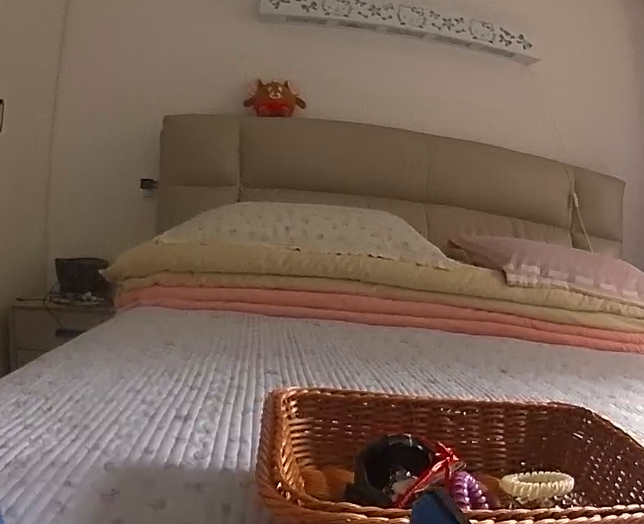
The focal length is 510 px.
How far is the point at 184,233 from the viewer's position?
1.222m

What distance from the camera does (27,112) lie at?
162.4 centimetres

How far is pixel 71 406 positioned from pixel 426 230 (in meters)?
1.485

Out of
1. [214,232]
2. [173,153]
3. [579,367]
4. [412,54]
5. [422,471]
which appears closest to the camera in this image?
[422,471]

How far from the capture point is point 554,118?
2.007 metres

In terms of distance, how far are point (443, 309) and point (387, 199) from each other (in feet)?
2.178

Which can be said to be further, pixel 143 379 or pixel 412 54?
pixel 412 54

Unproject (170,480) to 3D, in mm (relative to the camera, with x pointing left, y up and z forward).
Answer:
(105, -155, 327)

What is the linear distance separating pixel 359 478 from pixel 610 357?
3.656ft

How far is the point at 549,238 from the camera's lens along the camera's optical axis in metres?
1.855

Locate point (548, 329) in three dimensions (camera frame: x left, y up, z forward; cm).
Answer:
(-60.6, -15.0, 125.1)

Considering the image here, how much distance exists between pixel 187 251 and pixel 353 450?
88.5 centimetres

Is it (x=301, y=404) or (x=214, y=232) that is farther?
(x=214, y=232)

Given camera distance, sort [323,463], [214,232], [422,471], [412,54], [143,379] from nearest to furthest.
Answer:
[422,471], [323,463], [143,379], [214,232], [412,54]

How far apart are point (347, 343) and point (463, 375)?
0.240m

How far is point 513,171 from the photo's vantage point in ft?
6.094

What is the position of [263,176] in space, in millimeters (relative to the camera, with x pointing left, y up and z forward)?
(196, 299, 1768)

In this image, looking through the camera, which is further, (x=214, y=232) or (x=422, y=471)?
(x=214, y=232)

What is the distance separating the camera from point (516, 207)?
6.069ft

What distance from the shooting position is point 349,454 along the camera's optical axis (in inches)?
14.69

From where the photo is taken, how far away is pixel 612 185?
1913 mm

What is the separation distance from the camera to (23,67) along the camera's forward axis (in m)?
1.560

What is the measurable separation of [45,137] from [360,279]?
141.1cm
